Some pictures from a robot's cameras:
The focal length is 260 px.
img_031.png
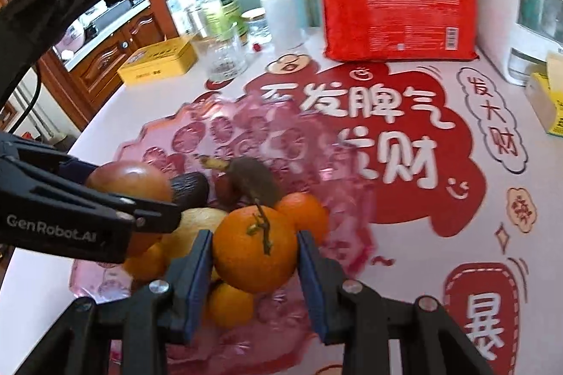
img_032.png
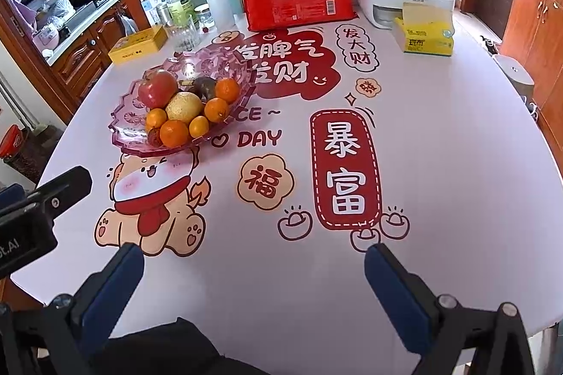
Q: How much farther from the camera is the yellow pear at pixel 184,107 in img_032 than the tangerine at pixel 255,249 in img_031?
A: 30 centimeters
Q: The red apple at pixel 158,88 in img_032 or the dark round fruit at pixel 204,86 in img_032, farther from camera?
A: the dark round fruit
